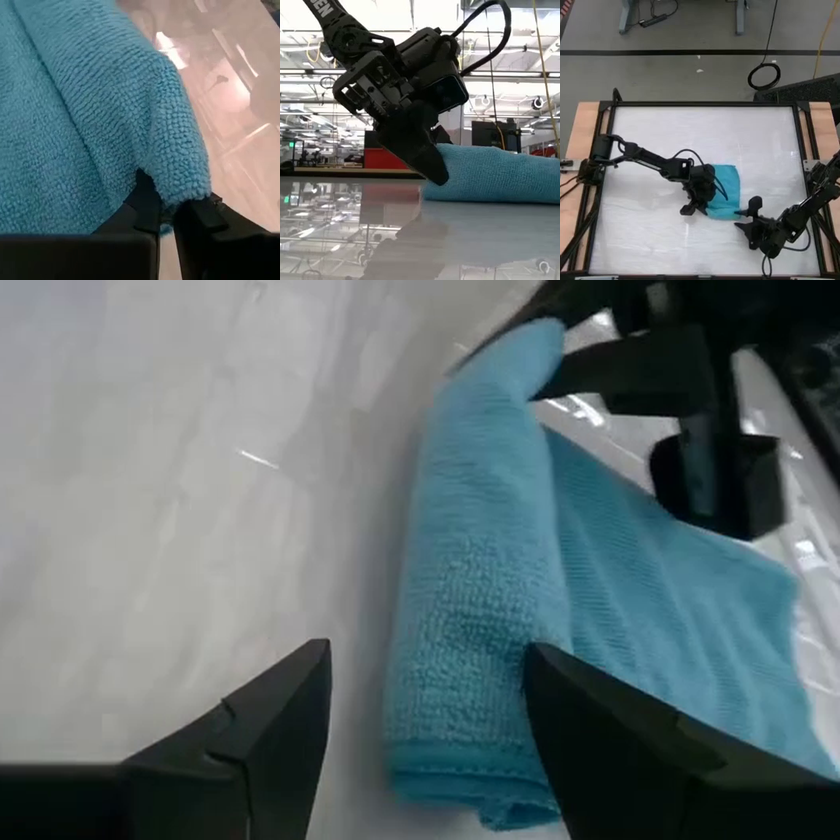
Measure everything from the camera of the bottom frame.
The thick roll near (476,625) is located 13 mm from the end effector's fingertips.
